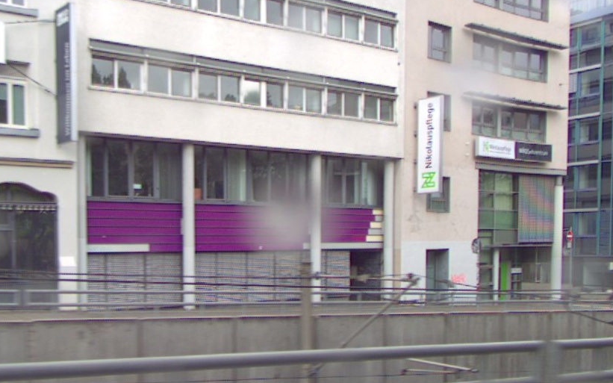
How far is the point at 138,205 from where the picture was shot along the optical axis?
2568 cm

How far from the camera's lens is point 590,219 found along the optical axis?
181 feet

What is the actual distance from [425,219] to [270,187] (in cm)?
742

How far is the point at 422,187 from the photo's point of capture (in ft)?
117

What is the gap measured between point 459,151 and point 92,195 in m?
19.7

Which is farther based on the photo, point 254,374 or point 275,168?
point 275,168

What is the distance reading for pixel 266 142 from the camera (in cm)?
3025

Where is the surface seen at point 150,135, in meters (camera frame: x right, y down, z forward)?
(-5.59, -1.98, 26.22)

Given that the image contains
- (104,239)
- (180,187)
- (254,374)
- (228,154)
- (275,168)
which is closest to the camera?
(254,374)

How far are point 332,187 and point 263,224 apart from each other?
310 inches

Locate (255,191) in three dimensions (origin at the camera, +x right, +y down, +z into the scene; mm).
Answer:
(-2528, -2, 36444)

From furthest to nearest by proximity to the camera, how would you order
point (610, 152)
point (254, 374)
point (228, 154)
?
point (610, 152)
point (228, 154)
point (254, 374)

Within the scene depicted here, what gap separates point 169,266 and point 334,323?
13.0 meters

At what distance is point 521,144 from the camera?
4113 cm

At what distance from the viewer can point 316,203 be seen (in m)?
31.9

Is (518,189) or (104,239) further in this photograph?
(518,189)

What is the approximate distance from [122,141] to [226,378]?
17013 mm

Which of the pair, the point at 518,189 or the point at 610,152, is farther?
the point at 610,152

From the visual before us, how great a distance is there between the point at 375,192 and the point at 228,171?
798 centimetres

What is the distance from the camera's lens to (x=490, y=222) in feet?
132

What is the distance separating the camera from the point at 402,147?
113ft

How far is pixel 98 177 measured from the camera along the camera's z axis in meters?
29.9

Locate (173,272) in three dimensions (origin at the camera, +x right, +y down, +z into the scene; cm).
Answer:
(-488, 285, 2680)
